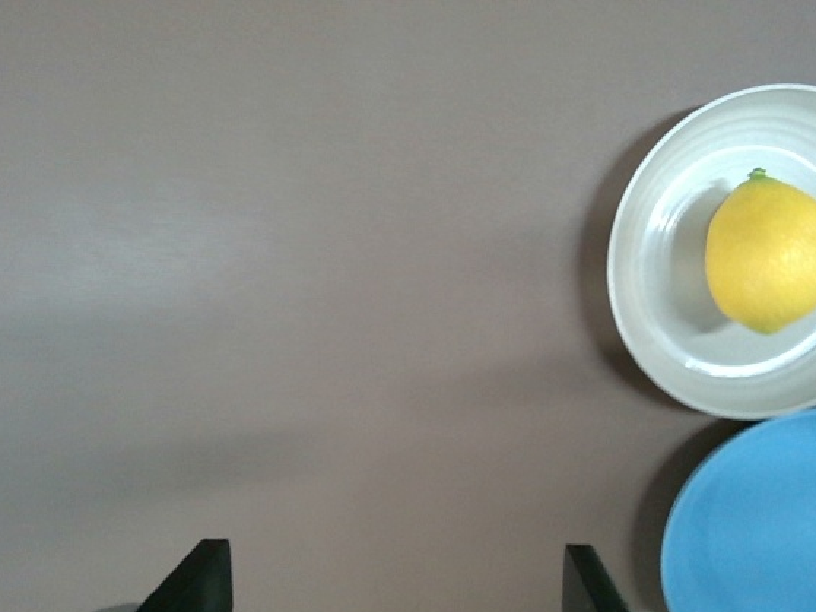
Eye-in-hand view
Prompt: I want to add a text label beside the lemon on its side facing the gripper. Should it go to the left or right of the lemon?
Response: left

Prompt: After a vertical flip (top swapped with bottom), which half of the image would the lemon be in, left or right?
Response: right

